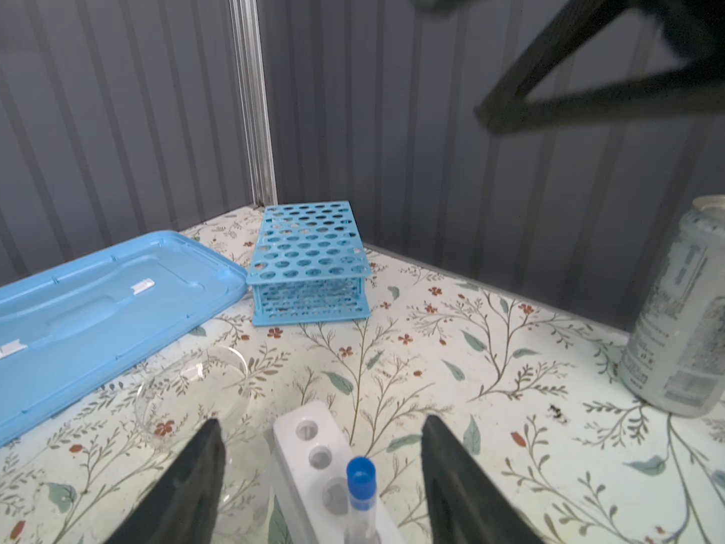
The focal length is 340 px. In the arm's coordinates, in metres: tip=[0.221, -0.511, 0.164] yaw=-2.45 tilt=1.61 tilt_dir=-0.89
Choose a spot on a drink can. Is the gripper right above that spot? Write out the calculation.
Drink can: pixel (713, 307)
Where the gripper would land: below the picture
Gap right in the picture ≈ 0.257 m
Gap up in the picture ≈ 0.114 m
Picture right, in the arm's axes = (cos(yaw), sin(yaw)) = (cos(-2.45), sin(-2.45)) = (-0.770, -0.638)
Picture up, in the arm's axes = (-sin(yaw), cos(yaw)) = (0.638, -0.770)
Move = gap right · picture right + gap up · picture up = 0.257 · (-0.770, -0.638) + 0.114 · (0.638, -0.770) = (-0.125, -0.252) m
Target = tip + move = (0.221, -0.511) + (-0.125, -0.252) = (0.096, -0.763) m
Length of the move = √((-0.125)² + (-0.252)²) = 0.281 m
Lined up (within 0.02 m)? 0.281 ≥ 0.02, so no
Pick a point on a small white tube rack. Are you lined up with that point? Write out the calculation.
Small white tube rack: pixel (308, 429)
Where the gripper would land: below the picture
Gap right in the picture ≈ -0.010 m
Gap up in the picture ≈ 0.088 m
Picture right, in the arm's axes = (cos(yaw), sin(yaw)) = (cos(-2.45), sin(-2.45)) = (-0.770, -0.638)
Picture up, in the arm's axes = (-sin(yaw), cos(yaw)) = (0.638, -0.770)
Move = gap right · picture right + gap up · picture up = -0.010 · (-0.770, -0.638) + 0.088 · (0.638, -0.770) = (0.064, -0.061) m
Target = tip + move = (0.221, -0.511) + (0.064, -0.061) = (0.285, -0.572) m
Length of the move = √(0.064² + (-0.061)²) = 0.088 m
Lined up (within 0.02 m)? 0.088 ≥ 0.02, so no
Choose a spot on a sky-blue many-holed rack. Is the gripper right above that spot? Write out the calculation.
Sky-blue many-holed rack: pixel (308, 251)
Where the gripper would land: below the picture
Gap right in the picture ≈ -0.012 m
Gap up in the picture ≈ 0.288 m
Picture right, in the arm's axes = (cos(yaw), sin(yaw)) = (cos(-2.45), sin(-2.45)) = (-0.770, -0.638)
Picture up, in the arm's axes = (-sin(yaw), cos(yaw)) = (0.638, -0.770)
Move = gap right · picture right + gap up · picture up = -0.012 · (-0.770, -0.638) + 0.288 · (0.638, -0.770) = (0.193, -0.214) m
Target = tip + move = (0.221, -0.511) + (0.193, -0.214) = (0.414, -0.725) m
Length of the move = √(0.193² + (-0.214)²) = 0.288 m
Lined up (within 0.02 m)? 0.288 ≥ 0.02, so no
